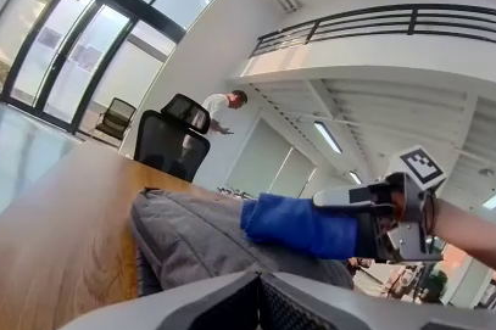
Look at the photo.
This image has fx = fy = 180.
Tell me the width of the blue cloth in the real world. Edge to edge, the blue cloth spans 6.8 centimetres.
